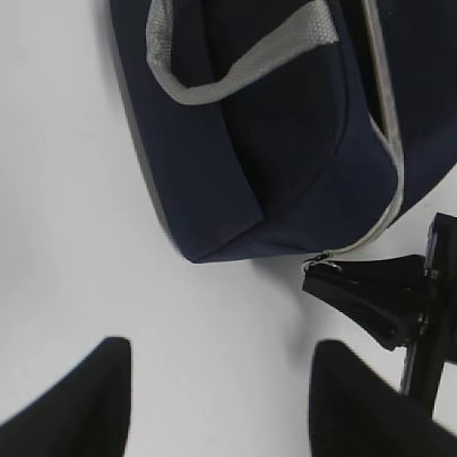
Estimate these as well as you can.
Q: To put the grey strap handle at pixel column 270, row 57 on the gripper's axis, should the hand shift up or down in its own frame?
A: up
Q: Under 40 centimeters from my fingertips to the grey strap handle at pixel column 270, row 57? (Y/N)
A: Y
